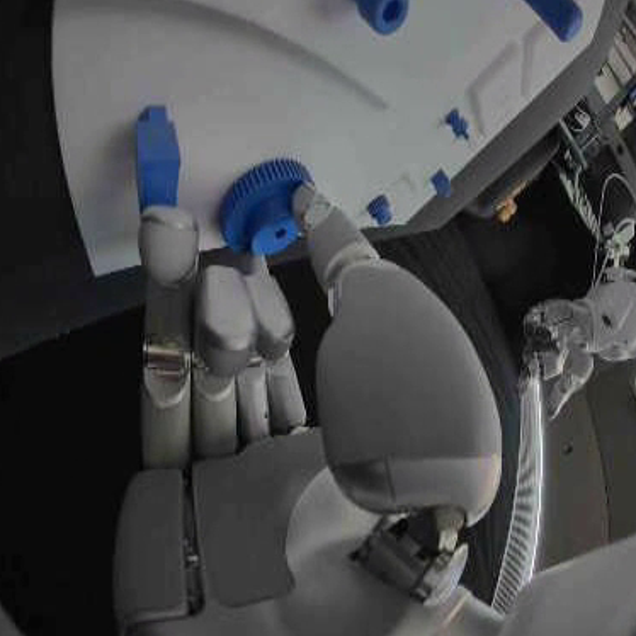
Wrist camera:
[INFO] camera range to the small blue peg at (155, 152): 0.044 m.
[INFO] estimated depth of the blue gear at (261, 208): 0.111 m.
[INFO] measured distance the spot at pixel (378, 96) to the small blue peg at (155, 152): 0.108 m.
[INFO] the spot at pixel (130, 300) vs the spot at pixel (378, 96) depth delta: 0.045 m.
